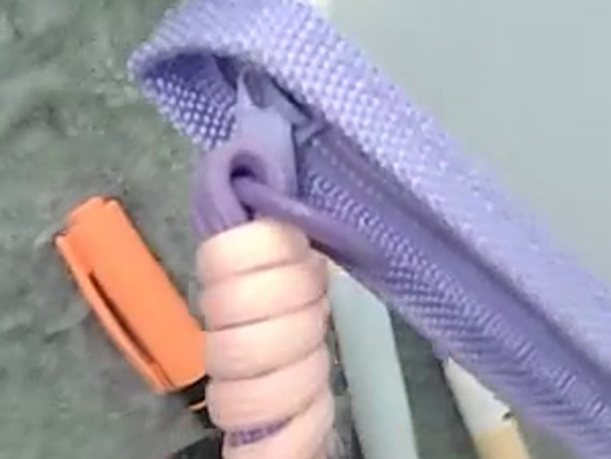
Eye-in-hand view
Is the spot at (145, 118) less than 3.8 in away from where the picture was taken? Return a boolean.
False
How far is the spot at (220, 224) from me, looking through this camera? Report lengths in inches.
I'd say 4.5 in.
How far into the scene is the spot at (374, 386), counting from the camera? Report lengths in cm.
The camera is 20.3 cm from the spot at (374, 386).
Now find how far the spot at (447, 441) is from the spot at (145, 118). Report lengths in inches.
Around 4.0 in.
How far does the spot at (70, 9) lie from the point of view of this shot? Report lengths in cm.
Around 19.2 cm.
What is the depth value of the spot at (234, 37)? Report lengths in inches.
4.3 in or so.
